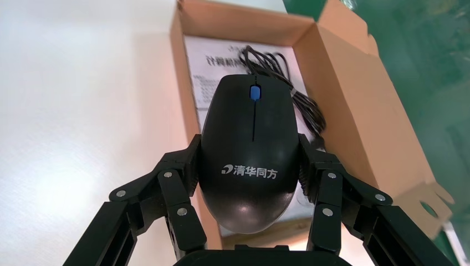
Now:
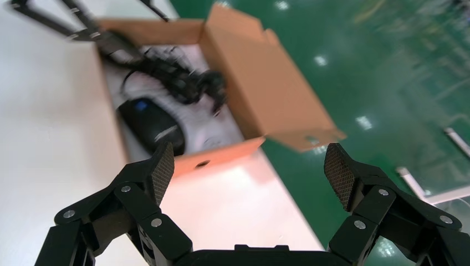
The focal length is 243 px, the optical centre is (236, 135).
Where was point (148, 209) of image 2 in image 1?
on the gripper
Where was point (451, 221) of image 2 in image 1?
on the gripper
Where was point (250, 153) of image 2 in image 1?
hidden
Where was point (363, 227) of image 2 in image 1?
on the gripper
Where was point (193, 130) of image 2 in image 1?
hidden
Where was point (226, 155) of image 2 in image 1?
hidden
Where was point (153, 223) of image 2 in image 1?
on the gripper
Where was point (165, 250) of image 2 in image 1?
on the gripper
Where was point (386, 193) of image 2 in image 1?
on the gripper
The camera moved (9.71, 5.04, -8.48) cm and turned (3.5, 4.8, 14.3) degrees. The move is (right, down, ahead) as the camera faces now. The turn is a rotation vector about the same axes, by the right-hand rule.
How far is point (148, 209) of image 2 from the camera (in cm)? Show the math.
Same point in image 1: it moves with the camera, so can't triangulate
Depth by eye ≈ 8.6 cm
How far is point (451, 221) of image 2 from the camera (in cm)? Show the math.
Same point in image 1: it moves with the camera, so can't triangulate
Depth by eye ≈ 8.4 cm
